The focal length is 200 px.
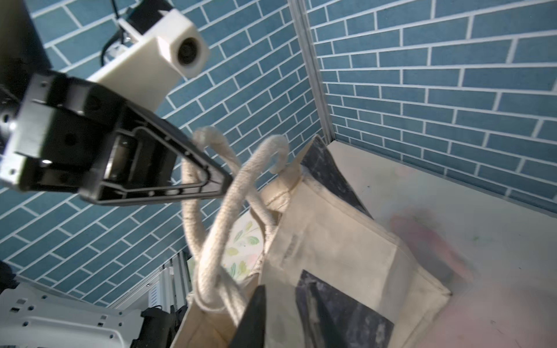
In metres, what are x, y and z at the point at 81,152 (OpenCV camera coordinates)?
(-0.115, -0.015, 0.112)

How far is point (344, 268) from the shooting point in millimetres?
215

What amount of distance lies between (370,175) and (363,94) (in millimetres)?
240

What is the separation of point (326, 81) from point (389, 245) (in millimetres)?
630

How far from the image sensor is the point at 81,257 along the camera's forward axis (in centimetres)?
55.3

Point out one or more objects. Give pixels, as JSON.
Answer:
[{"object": "bag handle", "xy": [225, 211]}]

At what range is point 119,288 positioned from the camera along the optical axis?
639 mm

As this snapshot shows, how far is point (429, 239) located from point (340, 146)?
0.44 metres

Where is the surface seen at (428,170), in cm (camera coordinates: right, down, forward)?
(42.8, -3.0, 57.6)

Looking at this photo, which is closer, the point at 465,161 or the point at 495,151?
the point at 495,151

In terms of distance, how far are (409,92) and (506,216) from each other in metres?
0.33

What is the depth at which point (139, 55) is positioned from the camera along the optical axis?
0.421 feet

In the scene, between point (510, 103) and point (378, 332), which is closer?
point (378, 332)

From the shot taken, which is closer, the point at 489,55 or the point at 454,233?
the point at 489,55

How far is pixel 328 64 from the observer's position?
0.66 metres

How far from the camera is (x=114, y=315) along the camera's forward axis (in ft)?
1.13

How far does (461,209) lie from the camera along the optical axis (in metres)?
0.45

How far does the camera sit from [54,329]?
0.30 meters
